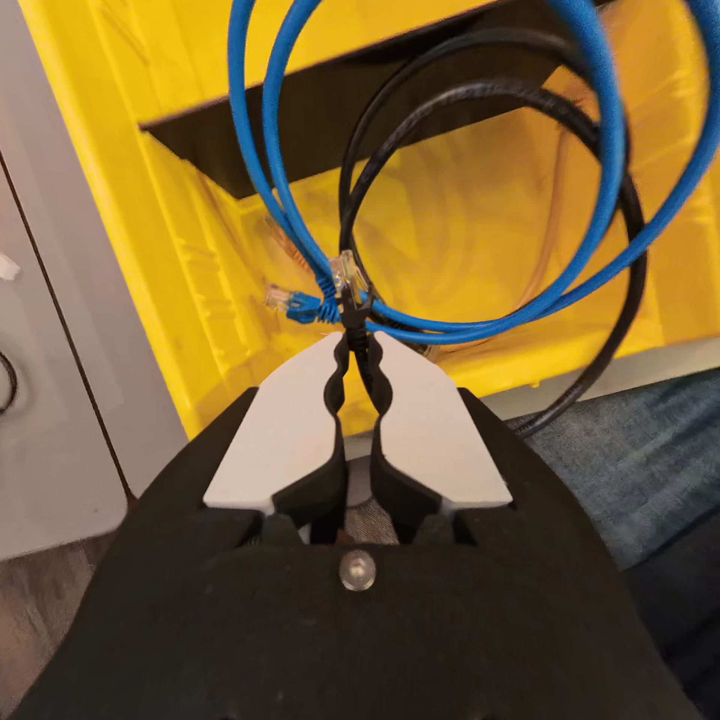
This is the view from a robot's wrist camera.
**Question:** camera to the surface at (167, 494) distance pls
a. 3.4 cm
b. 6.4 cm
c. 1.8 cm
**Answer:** b.

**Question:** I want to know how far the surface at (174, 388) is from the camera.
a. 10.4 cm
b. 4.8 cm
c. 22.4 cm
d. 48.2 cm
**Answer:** a.

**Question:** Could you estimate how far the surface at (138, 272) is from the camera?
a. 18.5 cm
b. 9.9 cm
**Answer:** b.

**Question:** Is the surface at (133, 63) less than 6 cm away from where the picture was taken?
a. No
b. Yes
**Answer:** a.

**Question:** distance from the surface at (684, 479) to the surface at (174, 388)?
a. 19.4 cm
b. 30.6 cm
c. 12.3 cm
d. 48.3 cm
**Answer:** b.

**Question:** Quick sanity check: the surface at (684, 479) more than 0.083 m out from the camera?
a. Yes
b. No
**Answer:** a.

